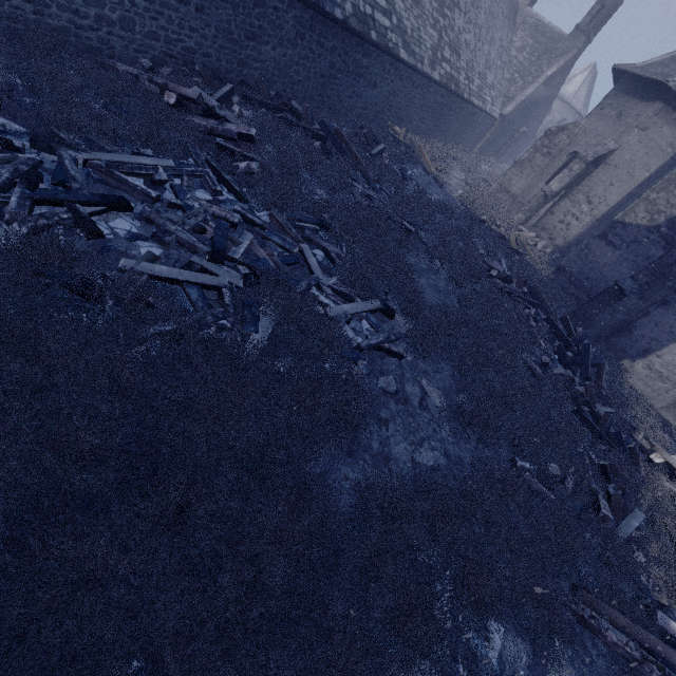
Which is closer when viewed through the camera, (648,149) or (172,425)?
(172,425)

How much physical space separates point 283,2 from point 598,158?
47.0ft

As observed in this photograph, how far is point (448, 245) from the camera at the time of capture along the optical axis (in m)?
10.7

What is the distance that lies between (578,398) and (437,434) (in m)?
5.15

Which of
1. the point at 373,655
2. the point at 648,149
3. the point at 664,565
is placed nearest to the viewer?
the point at 373,655

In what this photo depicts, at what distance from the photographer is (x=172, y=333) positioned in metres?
3.93

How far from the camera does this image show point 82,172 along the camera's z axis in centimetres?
509

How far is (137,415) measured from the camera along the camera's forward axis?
348 centimetres

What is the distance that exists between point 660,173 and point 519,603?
17597mm

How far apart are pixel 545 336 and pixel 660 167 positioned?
1173 centimetres

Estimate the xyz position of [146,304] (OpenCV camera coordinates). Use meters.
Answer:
(-2.27, -0.39, 4.00)

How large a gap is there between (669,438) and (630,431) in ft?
7.45

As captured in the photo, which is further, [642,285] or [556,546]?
[642,285]

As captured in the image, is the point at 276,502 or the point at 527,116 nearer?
the point at 276,502

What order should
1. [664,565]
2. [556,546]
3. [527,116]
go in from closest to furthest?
1. [556,546]
2. [664,565]
3. [527,116]

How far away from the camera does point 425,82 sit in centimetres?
1558

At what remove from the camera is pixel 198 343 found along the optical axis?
3.96 meters

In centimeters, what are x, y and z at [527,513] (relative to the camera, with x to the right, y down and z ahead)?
(277, 257, 494)

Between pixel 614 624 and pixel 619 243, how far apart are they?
1290 cm

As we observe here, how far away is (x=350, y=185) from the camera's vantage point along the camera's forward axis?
31.1 ft

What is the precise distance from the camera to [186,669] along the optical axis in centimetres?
245

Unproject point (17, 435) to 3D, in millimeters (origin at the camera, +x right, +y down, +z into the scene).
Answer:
(-2527, 770, 2664)

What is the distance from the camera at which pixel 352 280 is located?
6367 mm
